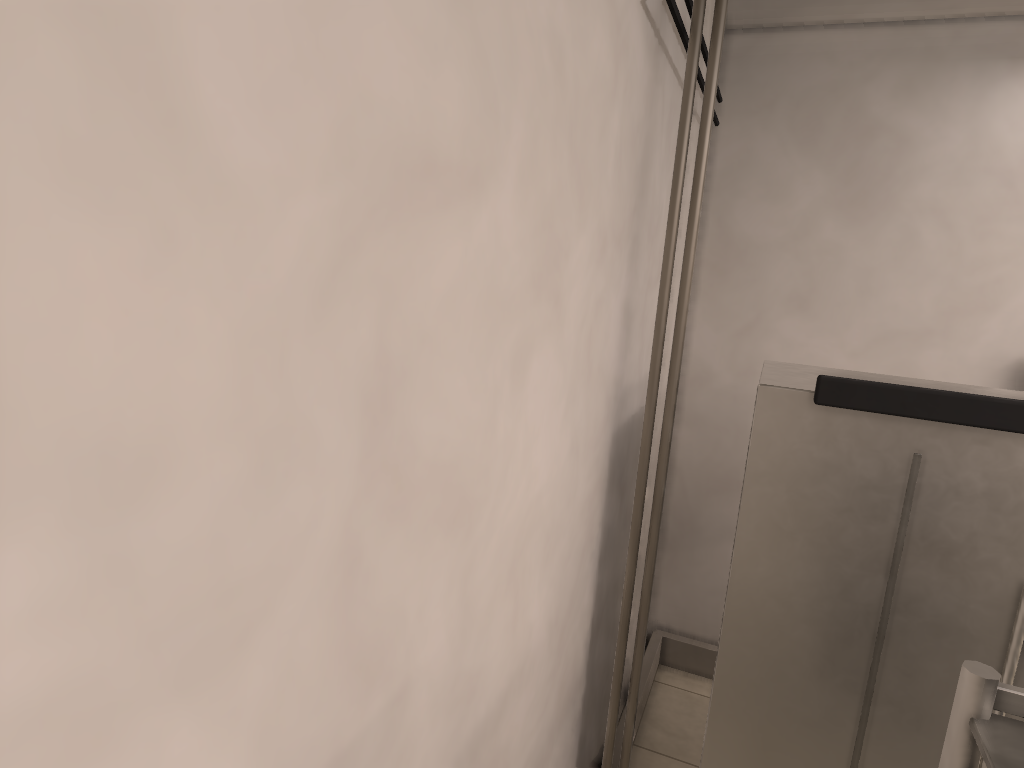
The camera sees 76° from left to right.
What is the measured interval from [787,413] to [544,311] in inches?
35.68

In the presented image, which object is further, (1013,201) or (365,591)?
(1013,201)

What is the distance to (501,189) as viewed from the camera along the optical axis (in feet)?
3.553

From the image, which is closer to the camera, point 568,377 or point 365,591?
point 365,591

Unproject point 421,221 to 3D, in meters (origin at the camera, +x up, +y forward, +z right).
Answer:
(0.214, 0.864, -0.119)

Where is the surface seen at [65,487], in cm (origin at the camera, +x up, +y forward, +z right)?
(-7.4, 46.8, -31.9)

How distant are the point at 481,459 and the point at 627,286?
3.560 ft

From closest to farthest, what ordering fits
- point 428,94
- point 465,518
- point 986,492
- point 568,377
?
point 428,94, point 465,518, point 568,377, point 986,492

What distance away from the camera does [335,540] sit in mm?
787

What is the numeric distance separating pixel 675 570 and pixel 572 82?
3086 mm

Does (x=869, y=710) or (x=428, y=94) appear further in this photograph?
(x=869, y=710)

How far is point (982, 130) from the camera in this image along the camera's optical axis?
2942 mm

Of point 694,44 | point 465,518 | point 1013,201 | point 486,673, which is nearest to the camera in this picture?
point 465,518

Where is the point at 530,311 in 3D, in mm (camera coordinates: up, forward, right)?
(143, 1292, 36)

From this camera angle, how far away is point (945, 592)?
1783mm

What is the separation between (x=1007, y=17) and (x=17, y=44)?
3.738 m

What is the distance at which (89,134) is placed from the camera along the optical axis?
0.447m

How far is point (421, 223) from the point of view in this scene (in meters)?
0.865

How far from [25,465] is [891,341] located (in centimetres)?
352.4

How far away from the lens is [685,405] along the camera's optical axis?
3.620 m

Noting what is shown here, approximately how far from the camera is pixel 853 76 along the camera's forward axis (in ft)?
10.164

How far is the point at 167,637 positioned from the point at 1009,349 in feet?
11.774

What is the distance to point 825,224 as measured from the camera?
323.2 cm
